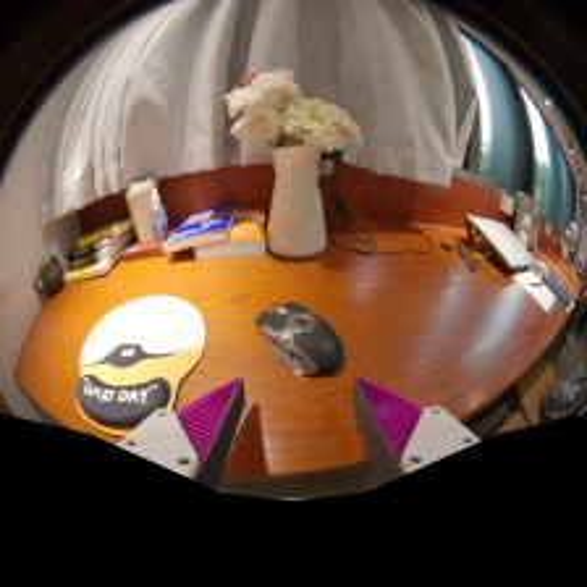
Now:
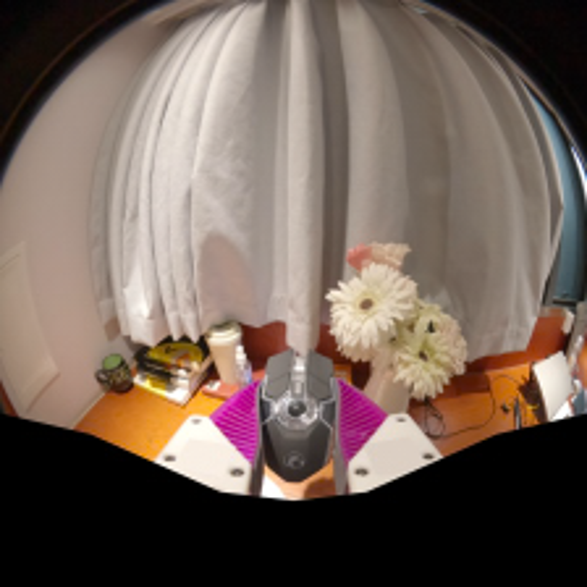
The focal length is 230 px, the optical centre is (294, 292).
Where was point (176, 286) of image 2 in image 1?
[106, 146]
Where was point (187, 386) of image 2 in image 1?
[108, 253]
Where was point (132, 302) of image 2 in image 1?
[68, 178]
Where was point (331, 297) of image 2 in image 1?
[228, 97]
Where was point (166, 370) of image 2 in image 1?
[91, 248]
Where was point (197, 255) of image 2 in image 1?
[127, 116]
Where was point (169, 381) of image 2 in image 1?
[93, 258]
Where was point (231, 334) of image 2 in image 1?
[148, 182]
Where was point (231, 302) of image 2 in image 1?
[149, 156]
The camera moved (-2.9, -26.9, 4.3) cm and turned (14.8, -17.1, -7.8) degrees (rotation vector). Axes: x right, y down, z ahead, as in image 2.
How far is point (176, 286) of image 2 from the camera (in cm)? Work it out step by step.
In image 1: (106, 146)
Lens distortion: too large to triangulate
Depth ~ 42.7 cm
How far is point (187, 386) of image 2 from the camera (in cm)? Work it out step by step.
In image 1: (108, 253)
Lens distortion: too large to triangulate
Depth ~ 51.6 cm
